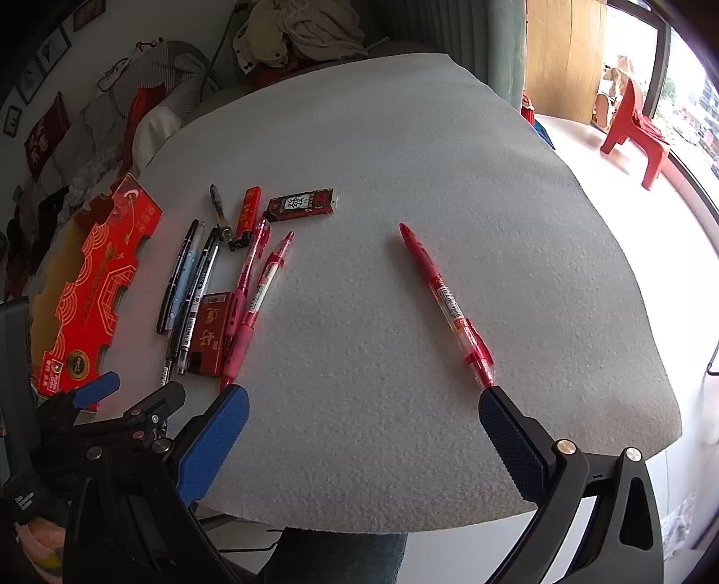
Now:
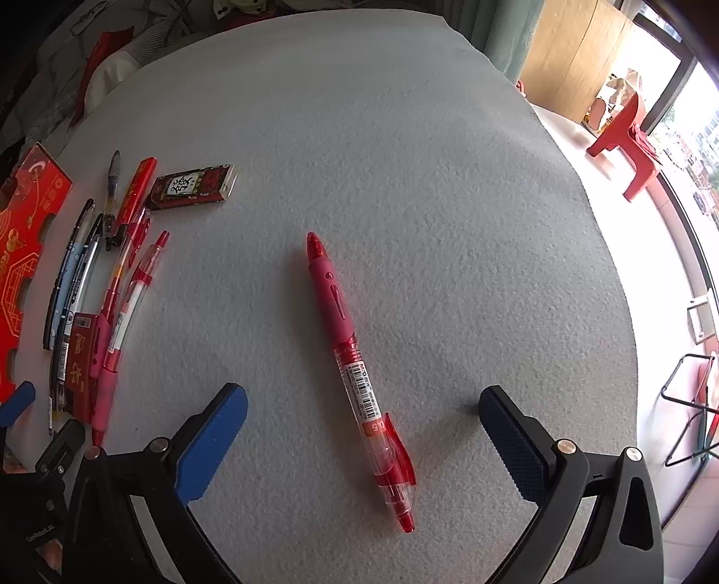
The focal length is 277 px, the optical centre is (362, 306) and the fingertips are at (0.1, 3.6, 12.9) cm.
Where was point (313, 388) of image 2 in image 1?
[418, 310]
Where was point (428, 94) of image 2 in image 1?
[455, 127]
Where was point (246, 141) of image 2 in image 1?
[335, 173]
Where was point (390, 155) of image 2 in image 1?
[439, 174]
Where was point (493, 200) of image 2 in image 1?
[510, 194]
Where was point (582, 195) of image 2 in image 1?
[574, 181]
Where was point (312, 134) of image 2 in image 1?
[384, 165]
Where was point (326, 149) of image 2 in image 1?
[397, 175]
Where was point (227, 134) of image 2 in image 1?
[317, 169]
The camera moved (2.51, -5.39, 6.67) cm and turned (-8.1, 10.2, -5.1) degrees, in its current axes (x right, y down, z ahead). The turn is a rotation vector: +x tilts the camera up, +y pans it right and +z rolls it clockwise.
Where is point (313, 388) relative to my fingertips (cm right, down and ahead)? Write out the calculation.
Same point in image 1: (418, 310)
Lens distortion: small
Without the rotation = (418, 310) rotated by (8.1, -10.2, 5.1) degrees = (369, 274)
Disparity in y = 274 - 388 = -114 px
Pixels from centre = 274 - 306 = -32 px
Depth = (focal length × move down - pixels from centre × move ahead) / disparity = (277 × (-5.39) - (-32) × 6.67) / (-114) = (-1493.03 - (-213.44)) / (-114) = -1279.59 / (-114) = 11.2 cm
Right of the camera = (x - centre x) × depth / focal length = (313 - 362) × 11.2 / 277 = -2.0 cm
Down from the camera = (y - centre y) × depth / focal length = (388 - 306) × 11.2 / 277 = 3.3 cm
Offset = (right, down, depth) - fingertips = (-2.0, 3.3, 11.2) - (0.1, 3.6, 12.9) = (-2.1, -0.3, -1.7) cm
Between the fingers? maybe
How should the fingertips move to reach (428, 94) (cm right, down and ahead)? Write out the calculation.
Same point in image 1: (455, 127)
Lens distortion: too large to triangulate
Depth ≈ 17.2 cm
Right of the camera ≈ 5.4 cm
Down from the camera ≈ -17.3 cm
Offset = (right, down, depth) - fingertips = (5.4, -17.3, 17.2) - (0.1, 3.6, 12.9) = (5.3, -20.9, 4.3) cm
Between the fingers? no
